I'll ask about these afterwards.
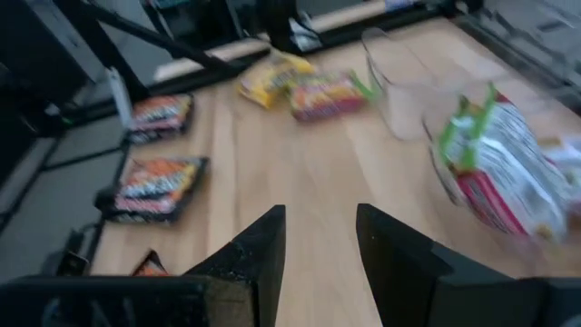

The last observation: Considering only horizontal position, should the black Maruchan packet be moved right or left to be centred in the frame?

right

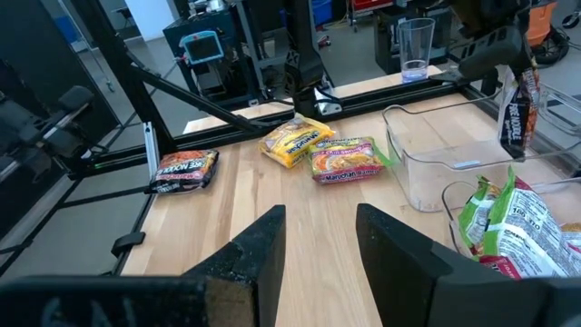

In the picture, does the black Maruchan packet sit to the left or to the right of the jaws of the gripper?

right

